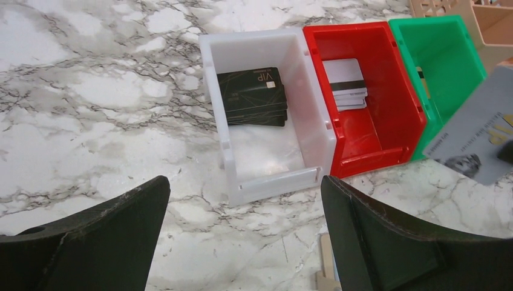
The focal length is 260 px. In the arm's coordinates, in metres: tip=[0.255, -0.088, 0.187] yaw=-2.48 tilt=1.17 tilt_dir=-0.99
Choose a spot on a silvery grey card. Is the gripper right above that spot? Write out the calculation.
Silvery grey card: at (467, 143)
Where the gripper would land: (225, 206)
Error right in the picture ~ 0.172 m
Error up in the picture ~ 0.034 m
Picture right, in the arm's axes = (cos(yaw), sin(yaw)) = (cos(-2.48), sin(-2.48)) = (-0.789, -0.614)
Picture up, in the arm's axes = (-sin(yaw), cos(yaw)) = (0.614, -0.789)
Move = error right * picture right + error up * picture up = 0.172 * (-0.789, -0.614) + 0.034 * (0.614, -0.789) = (-0.115, -0.132) m
New position = tip + move = (0.255, -0.088) + (-0.115, -0.132) = (0.140, -0.220) m
Length of the move = sqrt((-0.115)**2 + (-0.132)**2) = 0.175 m
Lined up (within 0.02 m)? 0.175 >= 0.02, so no
